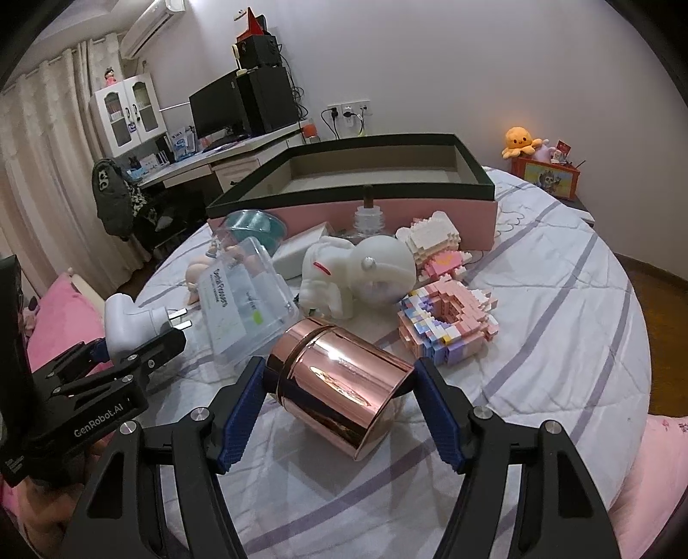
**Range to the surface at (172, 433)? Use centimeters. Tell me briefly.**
6.1 cm, roughly.

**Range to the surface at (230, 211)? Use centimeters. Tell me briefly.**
24.1 cm, roughly.

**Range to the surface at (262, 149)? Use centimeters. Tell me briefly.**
104.1 cm, roughly.

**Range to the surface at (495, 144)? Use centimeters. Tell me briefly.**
99.3 cm, roughly.

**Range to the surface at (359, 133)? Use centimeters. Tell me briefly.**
123.9 cm, roughly.

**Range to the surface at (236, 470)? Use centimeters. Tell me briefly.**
10.8 cm, roughly.

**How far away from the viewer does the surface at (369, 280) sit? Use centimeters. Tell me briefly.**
Estimated at 14.4 cm.

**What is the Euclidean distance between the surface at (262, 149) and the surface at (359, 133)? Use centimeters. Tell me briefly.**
54.1 cm

